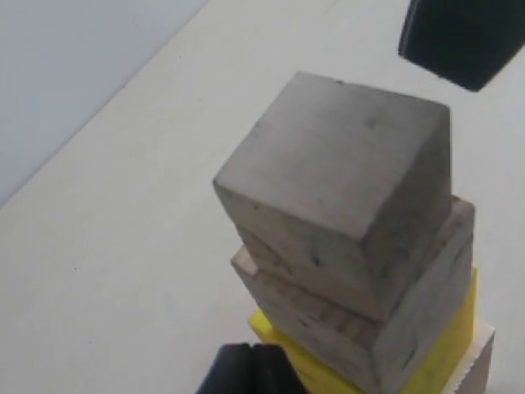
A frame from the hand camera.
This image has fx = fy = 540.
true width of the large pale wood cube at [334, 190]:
2 in
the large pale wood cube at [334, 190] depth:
4 in
